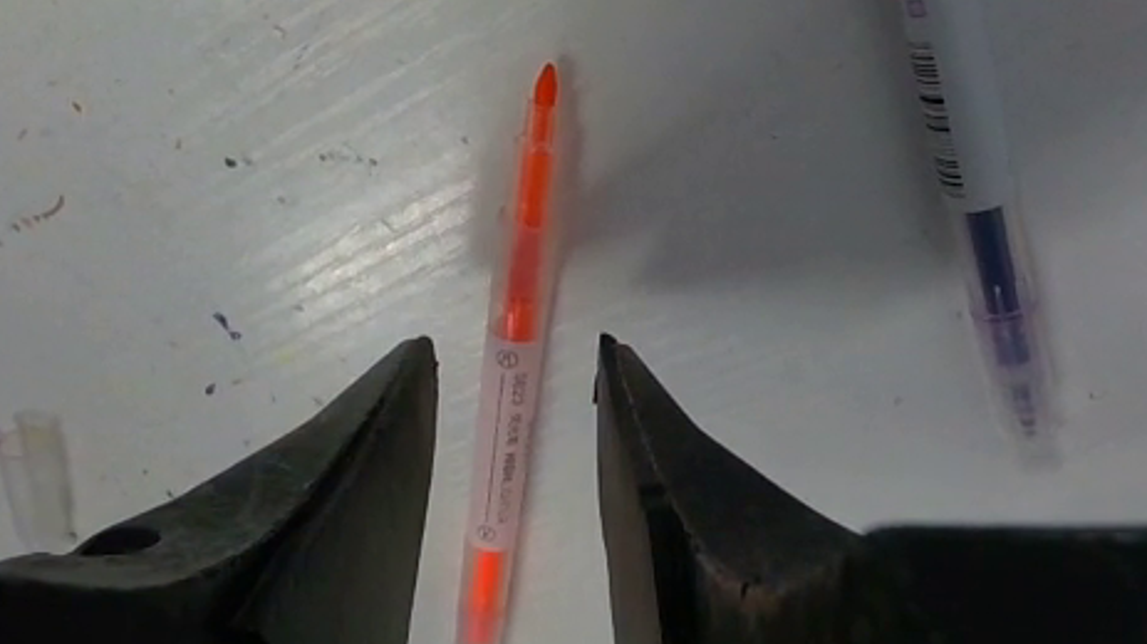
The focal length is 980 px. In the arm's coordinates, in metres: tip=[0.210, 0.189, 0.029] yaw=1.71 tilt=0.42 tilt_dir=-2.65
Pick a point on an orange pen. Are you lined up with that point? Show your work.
Orange pen: at (518, 298)
Going straight down, the gripper lands at: (535, 305)
Error right in the image ≈ -0.003 m
Error up in the image ≈ 0.001 m
Image right, in the arm's axes = (cos(yaw), sin(yaw)) = (cos(1.71), sin(1.71)) = (-0.139, 0.990)
Image up, in the arm's axes = (-sin(yaw), cos(yaw)) = (-0.990, -0.139)
Move = error right × image right + error up × image up = -0.003 × (-0.139, 0.990) + 0.001 × (-0.990, -0.139) = (-0.001, -0.003) m
New position = tip + move = (0.210, 0.189) + (-0.001, -0.003) = (0.209, 0.186) m
Length of the move = √((-0.001)² + (-0.003)²) = 0.003 m
Lined up (within 0.02 m)? 0.003 < 0.02, so yes
